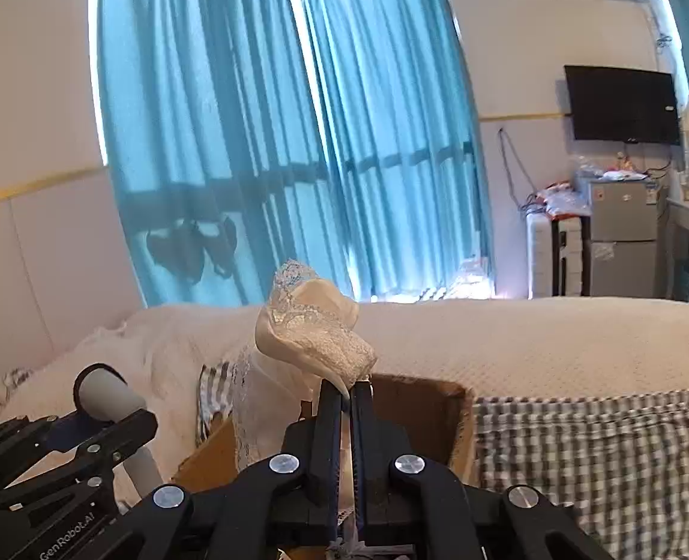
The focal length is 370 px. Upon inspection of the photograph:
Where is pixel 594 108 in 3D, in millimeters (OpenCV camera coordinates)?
(1321, -925, 1481)

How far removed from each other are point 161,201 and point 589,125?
2.029 metres

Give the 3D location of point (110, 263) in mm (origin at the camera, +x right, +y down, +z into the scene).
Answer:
(-622, -48, 844)

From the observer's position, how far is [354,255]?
2.436m

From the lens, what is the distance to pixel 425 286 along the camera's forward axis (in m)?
2.324

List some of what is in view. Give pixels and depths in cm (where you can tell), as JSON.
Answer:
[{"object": "grey checked cloth", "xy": [644, 493]}, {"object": "tube", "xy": [104, 394], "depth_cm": 16.8}]

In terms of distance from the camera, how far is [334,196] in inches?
88.18

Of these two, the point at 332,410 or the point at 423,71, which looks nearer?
the point at 332,410

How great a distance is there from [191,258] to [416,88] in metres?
1.625

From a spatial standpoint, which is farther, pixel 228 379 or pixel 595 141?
pixel 595 141

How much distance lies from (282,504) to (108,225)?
3.314ft

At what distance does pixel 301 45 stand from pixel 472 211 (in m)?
1.451

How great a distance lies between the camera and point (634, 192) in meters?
1.320

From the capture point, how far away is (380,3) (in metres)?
1.829

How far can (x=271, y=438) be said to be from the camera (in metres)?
0.122

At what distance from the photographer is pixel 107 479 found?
12.1 cm

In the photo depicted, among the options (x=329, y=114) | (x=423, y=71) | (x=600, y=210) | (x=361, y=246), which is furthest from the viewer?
(x=361, y=246)

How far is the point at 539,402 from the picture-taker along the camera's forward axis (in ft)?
1.200
